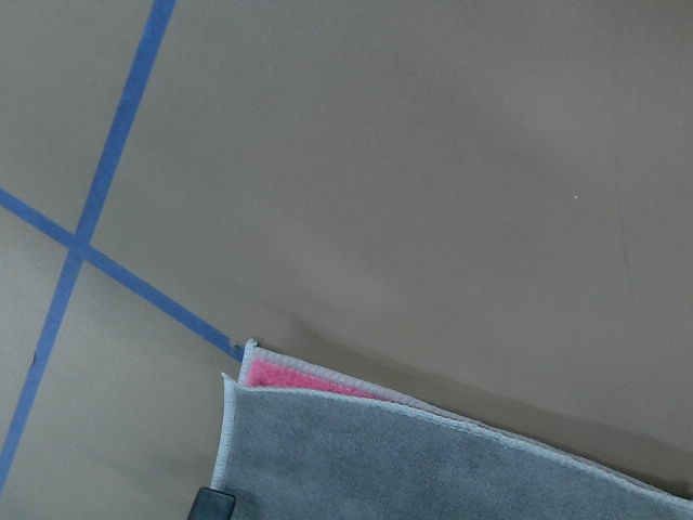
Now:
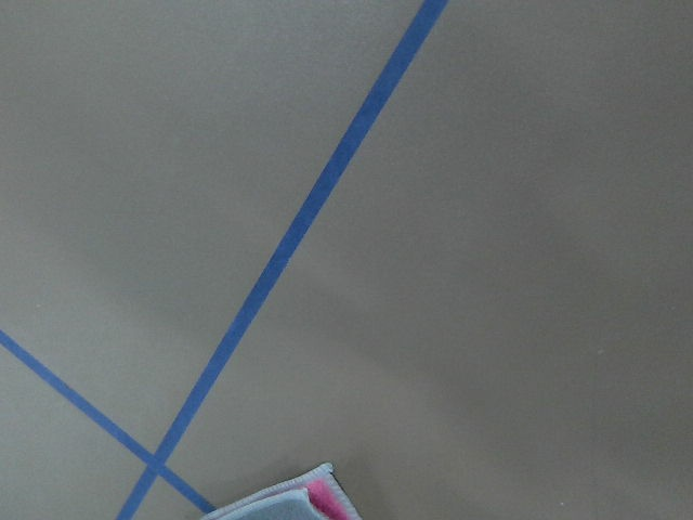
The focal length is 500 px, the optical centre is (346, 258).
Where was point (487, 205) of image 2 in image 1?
out of view
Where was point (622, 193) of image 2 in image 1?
out of view
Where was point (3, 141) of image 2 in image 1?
out of view
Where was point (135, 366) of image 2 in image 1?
[35, 119]
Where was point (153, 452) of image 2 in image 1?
[73, 229]
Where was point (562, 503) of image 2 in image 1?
[577, 200]
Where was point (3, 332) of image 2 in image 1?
out of view
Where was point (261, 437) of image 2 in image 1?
[200, 184]
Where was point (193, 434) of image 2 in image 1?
[117, 198]
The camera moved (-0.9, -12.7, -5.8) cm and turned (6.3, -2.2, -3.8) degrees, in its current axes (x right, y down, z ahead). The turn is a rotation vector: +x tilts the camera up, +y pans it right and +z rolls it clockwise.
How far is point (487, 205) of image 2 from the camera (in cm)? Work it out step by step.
Match in image 1: out of view, so can't triangulate
Depth by eye: about 25.1 cm
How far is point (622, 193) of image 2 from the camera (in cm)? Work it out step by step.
Match in image 1: out of view, so can't triangulate
Depth by eye: about 23.3 cm
